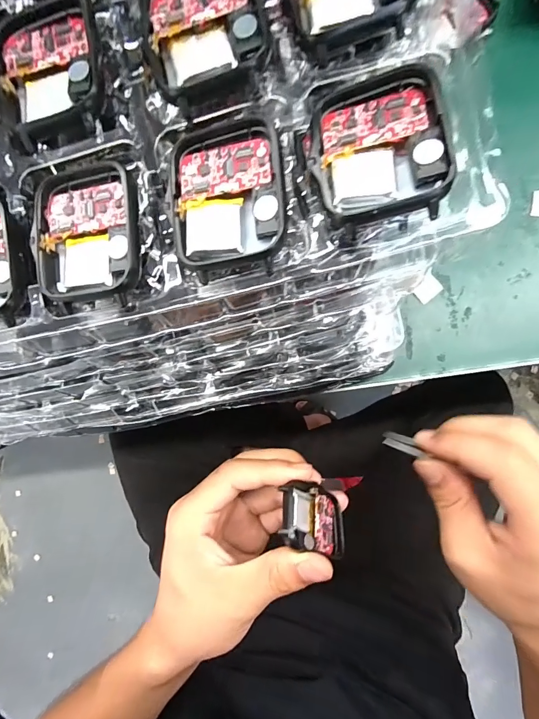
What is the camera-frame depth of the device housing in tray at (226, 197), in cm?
11.9
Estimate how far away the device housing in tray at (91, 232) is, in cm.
12.7
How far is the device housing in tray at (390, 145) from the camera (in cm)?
11.1
